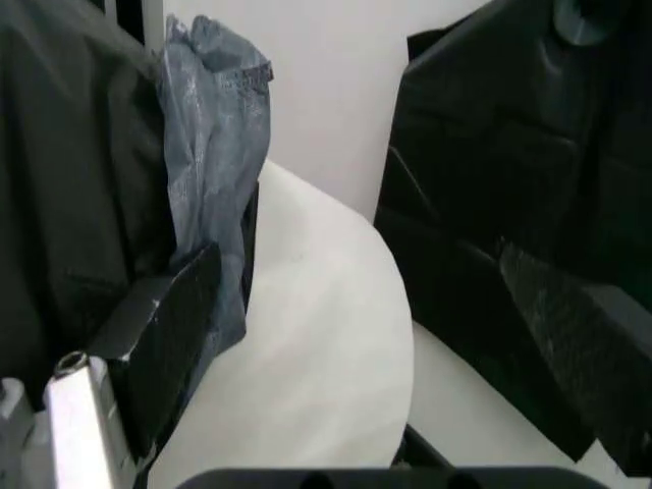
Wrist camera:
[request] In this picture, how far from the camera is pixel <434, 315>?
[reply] 17 inches.
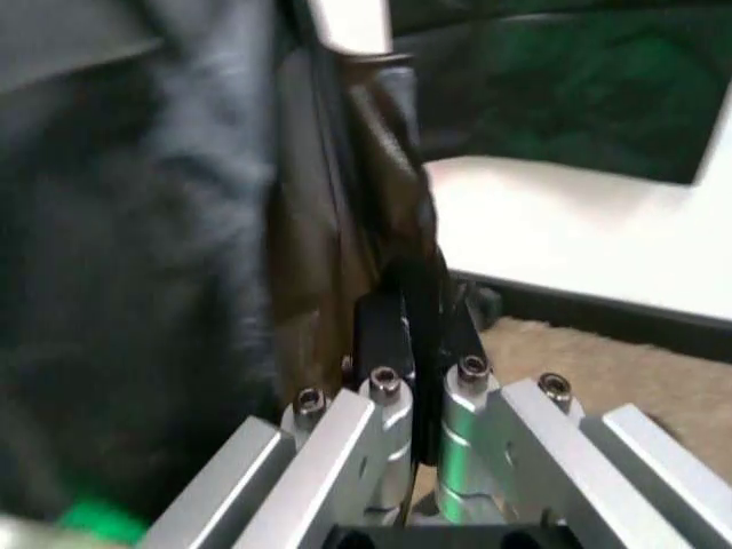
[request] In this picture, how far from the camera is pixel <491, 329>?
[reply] 21 inches.
